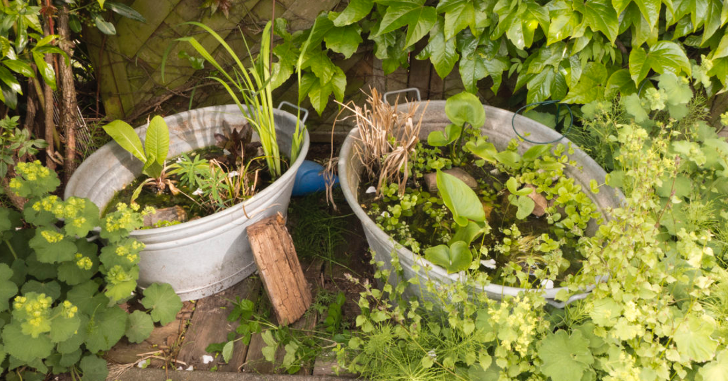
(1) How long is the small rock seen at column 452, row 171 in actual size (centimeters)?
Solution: 15
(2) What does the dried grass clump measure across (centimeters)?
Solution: 19
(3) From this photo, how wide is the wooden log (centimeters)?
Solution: 11
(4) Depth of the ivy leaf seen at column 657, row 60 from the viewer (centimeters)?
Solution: 161
